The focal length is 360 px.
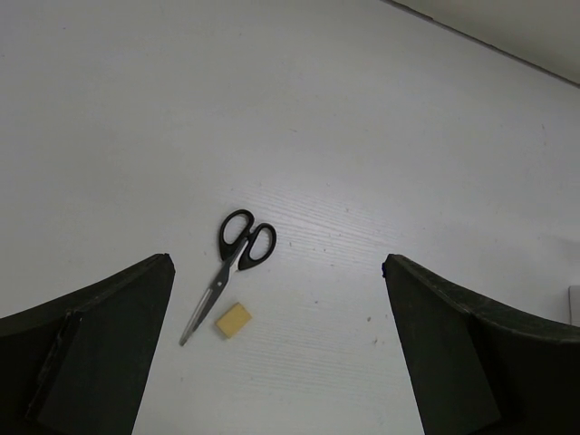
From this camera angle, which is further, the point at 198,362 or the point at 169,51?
the point at 169,51

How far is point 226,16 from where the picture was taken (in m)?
0.466

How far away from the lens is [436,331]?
99 mm

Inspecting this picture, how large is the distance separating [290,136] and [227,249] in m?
0.168

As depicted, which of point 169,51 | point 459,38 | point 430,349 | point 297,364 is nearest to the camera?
point 430,349

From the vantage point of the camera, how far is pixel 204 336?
367mm

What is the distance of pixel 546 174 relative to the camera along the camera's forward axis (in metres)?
0.582

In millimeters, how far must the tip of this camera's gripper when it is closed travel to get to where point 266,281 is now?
256

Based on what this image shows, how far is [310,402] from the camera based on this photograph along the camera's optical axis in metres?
0.383

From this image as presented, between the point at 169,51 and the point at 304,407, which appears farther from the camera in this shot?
the point at 169,51

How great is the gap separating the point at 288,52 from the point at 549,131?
476 millimetres

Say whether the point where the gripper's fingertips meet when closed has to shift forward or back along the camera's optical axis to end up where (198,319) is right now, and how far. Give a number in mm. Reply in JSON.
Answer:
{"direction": "forward", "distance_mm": 218}

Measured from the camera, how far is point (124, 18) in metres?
0.422

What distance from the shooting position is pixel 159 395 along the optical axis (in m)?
0.342

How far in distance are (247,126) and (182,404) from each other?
1.037 ft

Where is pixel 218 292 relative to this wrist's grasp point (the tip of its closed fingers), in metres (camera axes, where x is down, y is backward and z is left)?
(0.058, -0.230, 0.073)

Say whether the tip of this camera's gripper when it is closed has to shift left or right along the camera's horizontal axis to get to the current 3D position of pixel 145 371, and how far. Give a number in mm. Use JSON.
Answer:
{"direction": "left", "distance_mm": 46}

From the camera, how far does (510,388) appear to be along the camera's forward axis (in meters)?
0.065

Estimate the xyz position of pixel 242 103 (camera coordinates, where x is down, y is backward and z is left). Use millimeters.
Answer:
(-149, -443, 63)

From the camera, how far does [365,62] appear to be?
520 millimetres

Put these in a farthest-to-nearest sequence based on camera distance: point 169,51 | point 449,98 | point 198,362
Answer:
point 449,98
point 169,51
point 198,362

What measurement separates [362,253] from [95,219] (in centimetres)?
30.3

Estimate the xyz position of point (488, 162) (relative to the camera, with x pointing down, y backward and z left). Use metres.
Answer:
(-0.093, -0.548, -0.306)

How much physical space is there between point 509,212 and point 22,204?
0.627 metres

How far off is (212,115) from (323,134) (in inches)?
5.70

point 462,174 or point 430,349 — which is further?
point 462,174

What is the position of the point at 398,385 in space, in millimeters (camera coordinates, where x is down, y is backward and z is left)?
(193, -418, -125)
